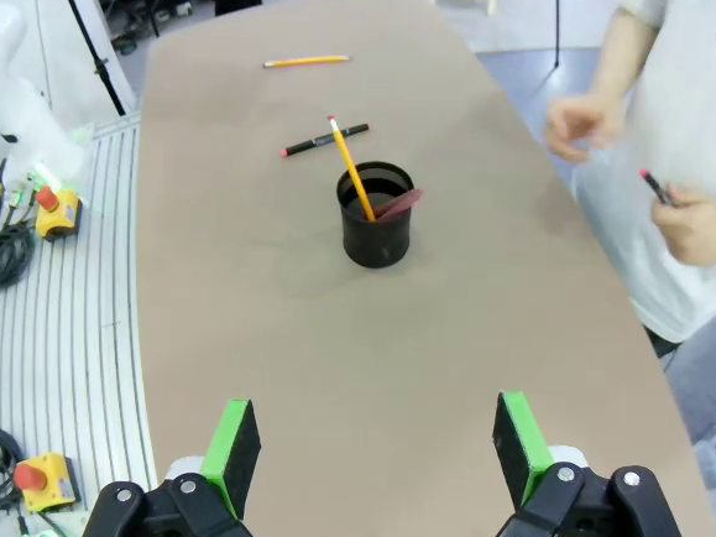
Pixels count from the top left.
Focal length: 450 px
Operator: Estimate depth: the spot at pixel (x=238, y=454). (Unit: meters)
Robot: The depth is 0.117 meters.
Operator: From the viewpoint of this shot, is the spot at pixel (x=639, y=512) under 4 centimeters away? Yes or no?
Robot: No.
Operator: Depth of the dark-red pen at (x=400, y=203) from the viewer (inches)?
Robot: The dark-red pen at (x=400, y=203) sits about 18.1 inches away.
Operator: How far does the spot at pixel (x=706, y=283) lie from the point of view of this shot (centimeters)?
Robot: I'd say 50.2 centimeters.
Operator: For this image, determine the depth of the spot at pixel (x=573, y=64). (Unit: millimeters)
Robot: It's roughly 2187 millimeters from the lens.
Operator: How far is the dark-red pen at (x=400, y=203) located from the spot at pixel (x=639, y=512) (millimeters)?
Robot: About 404 millimeters, straight-line.
